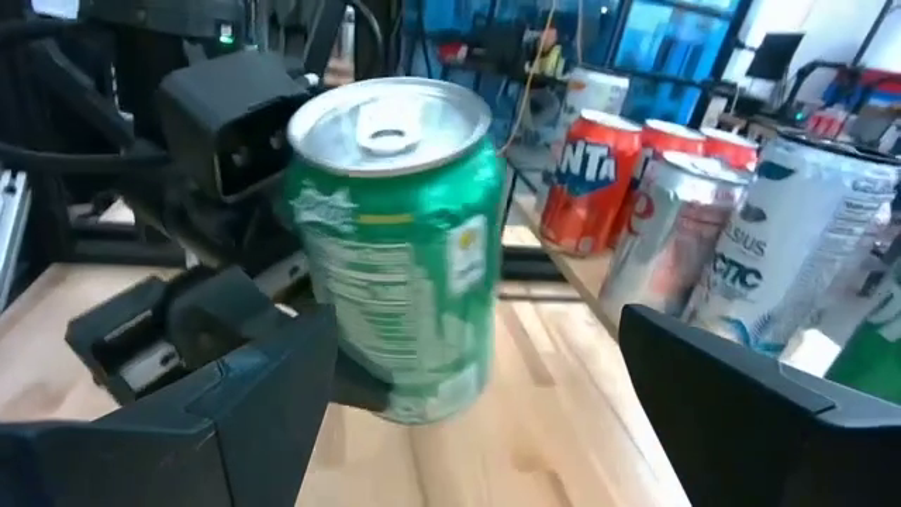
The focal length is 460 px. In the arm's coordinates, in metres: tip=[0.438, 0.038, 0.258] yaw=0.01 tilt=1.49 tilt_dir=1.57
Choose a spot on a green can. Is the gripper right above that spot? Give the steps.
Green can: pixel (396, 175)
Spot straight below the gripper: below the image
Offset right in the image ≈ -0.029 m
Offset up in the image ≈ 0.029 m
Image right, in the arm's axes = (cos(yaw), sin(yaw)) = (cos(0.01), sin(0.01)) = (1.000, 0.010)
Image up, in the arm's axes = (-sin(yaw), cos(yaw)) = (-0.010, 1.000)
Move = offset right × image right + offset up × image up = -0.029 × (1.000, 0.010) + 0.029 × (-0.010, 1.000) = (-0.029, 0.029) m
Target = tip + move = (0.438, 0.038) + (-0.029, 0.029) = (0.409, 0.067) m
Length of the move = √((-0.029)² + 0.029²) = 0.041 m
Lined up (within 0.02 m)? 0.041 ≥ 0.02, so no
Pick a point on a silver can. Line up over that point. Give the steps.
Silver can: pixel (690, 195)
Spot straight below the gripper: below the image
Offset right in the image ≈ 0.139 m
Offset up in the image ≈ 0.174 m
Image right, in the arm's axes = (cos(yaw), sin(yaw)) = (cos(0.01), sin(0.01)) = (1.000, 0.010)
Image up, in the arm's axes = (-sin(yaw), cos(yaw)) = (-0.010, 1.000)
Move = offset right × image right + offset up × image up = 0.139 × (1.000, 0.010) + 0.174 × (-0.010, 1.000) = (0.137, 0.175) m
Target = tip + move = (0.438, 0.038) + (0.137, 0.175) = (0.575, 0.213) m
Length of the move = √(0.137² + 0.175²) = 0.222 m
Lined up already (within 0.02 m)? 0.222 ≥ 0.02, so no
